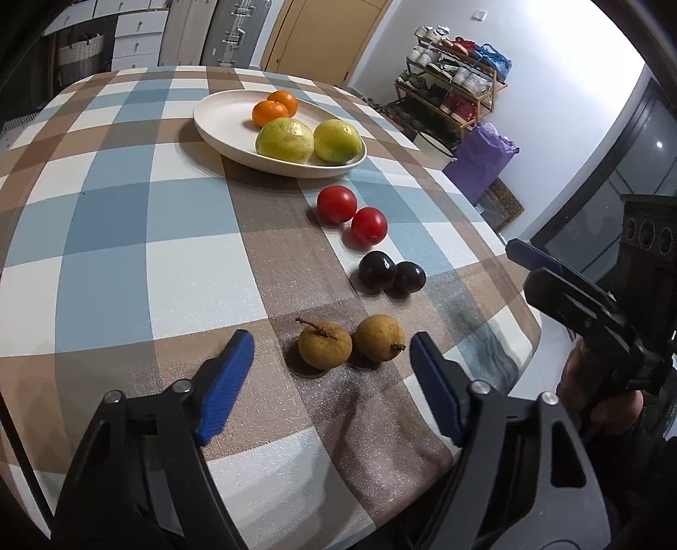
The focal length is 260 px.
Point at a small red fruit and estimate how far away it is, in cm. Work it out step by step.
Position in the image: (337, 203)
Opposite edges: (317, 204), (356, 204)
Apparent size = 356 − 317 = 39 px
Actual size ≈ 3.1 cm
Depth = focal length × actual size ÷ apparent size = 260 × 3.1 ÷ 39 = 20.7 cm
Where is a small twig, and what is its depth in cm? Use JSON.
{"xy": [320, 329], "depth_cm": 12.2}
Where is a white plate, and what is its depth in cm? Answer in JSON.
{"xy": [222, 117], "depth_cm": 24.4}
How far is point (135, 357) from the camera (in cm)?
9.5
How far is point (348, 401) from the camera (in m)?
0.128
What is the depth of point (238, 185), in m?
0.196
